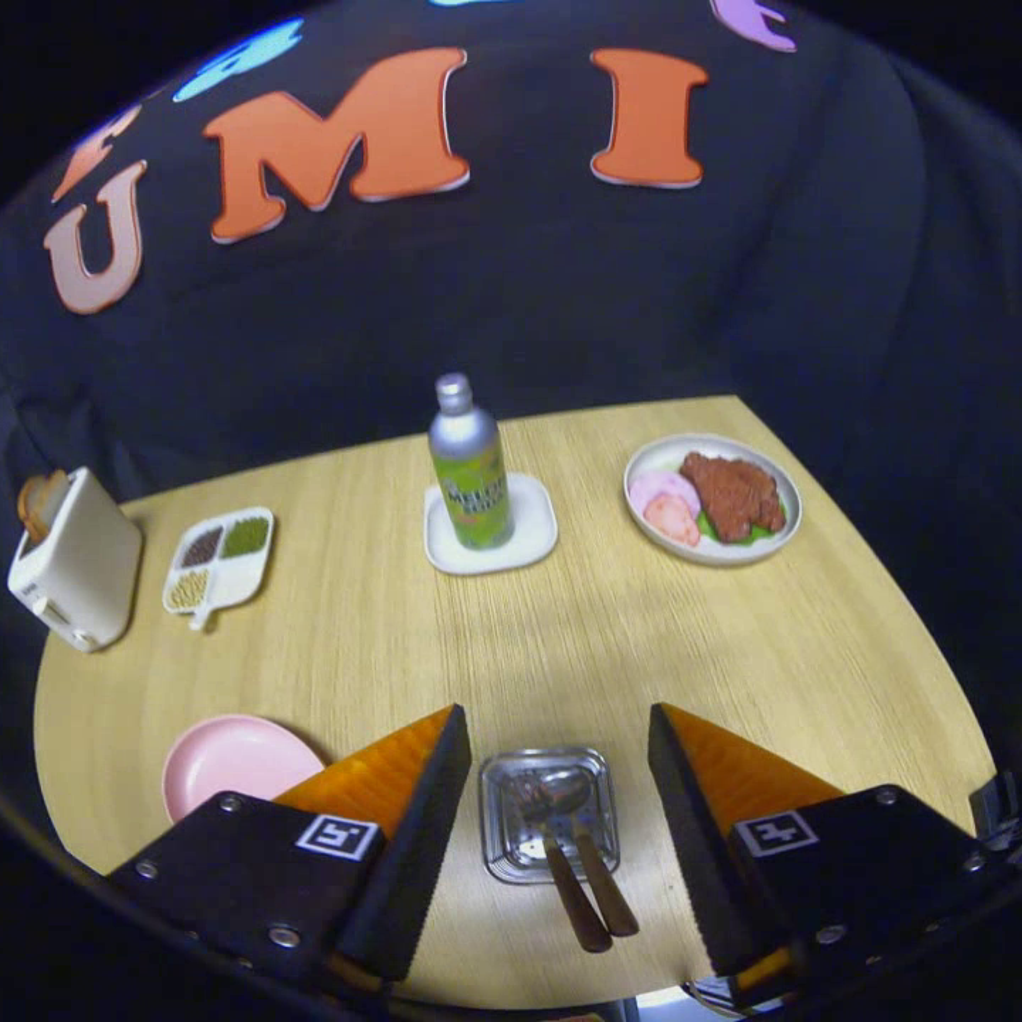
**Question:** 4in: is the green bottle wider than that?
**Answer:** no

**Question:** When you look at this picture and think about how far things are from the camera, which would you say is nearer, the small white tray seen at (236, 572) or the green bottle? Tell me briefly.
**Answer:** That would be the green bottle.

**Question:** Please report the distance between the lens and the pink plate. Give it in inches. Tell me briefly.
**Answer:** 11.2in, roughly.

